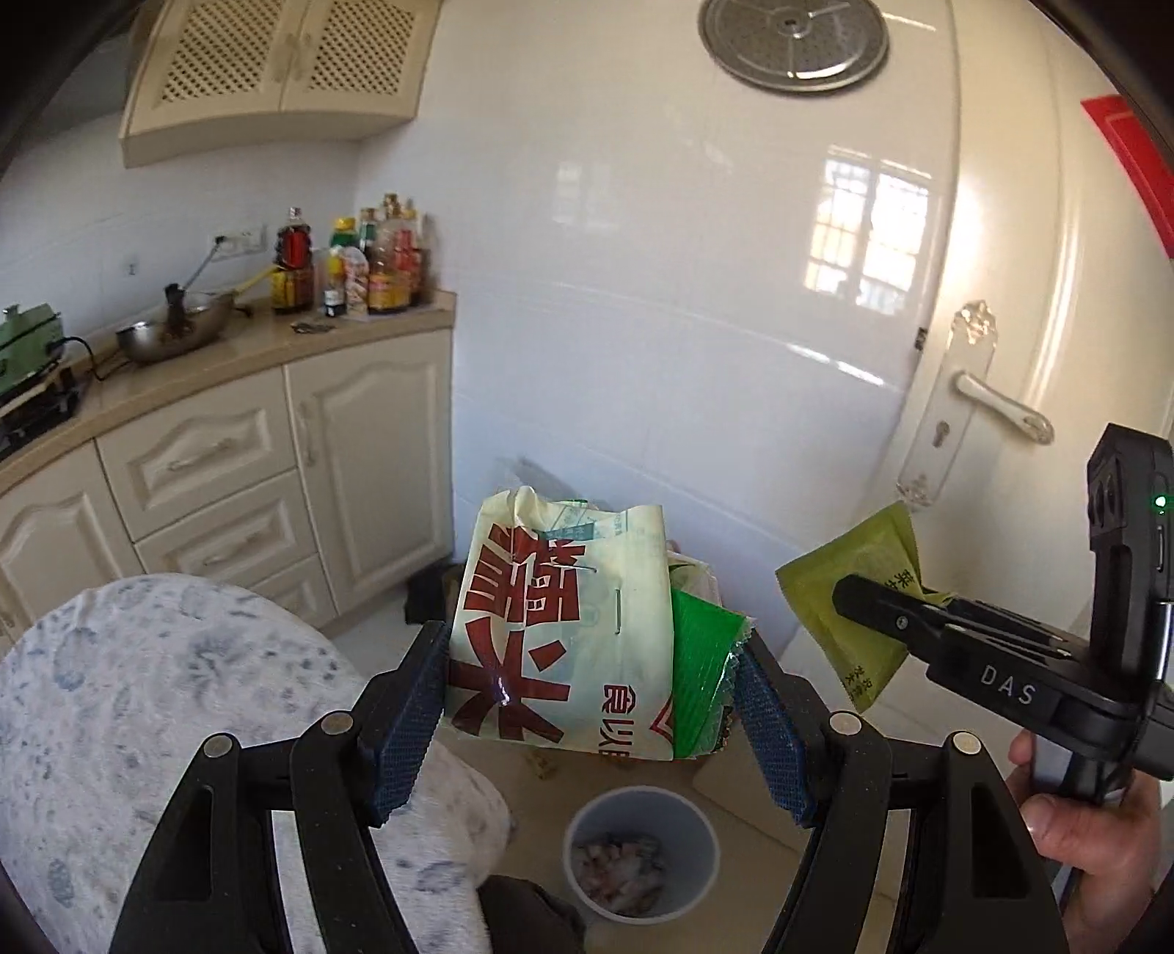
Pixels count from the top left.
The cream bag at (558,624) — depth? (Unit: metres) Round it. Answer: ~0.12 metres.
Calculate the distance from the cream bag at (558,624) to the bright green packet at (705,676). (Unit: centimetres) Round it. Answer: ~4 centimetres.
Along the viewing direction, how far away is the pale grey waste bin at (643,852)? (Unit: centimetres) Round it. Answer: ~70 centimetres.
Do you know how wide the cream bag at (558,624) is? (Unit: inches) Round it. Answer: ~2 inches.
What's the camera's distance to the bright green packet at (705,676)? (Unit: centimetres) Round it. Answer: ~11 centimetres.
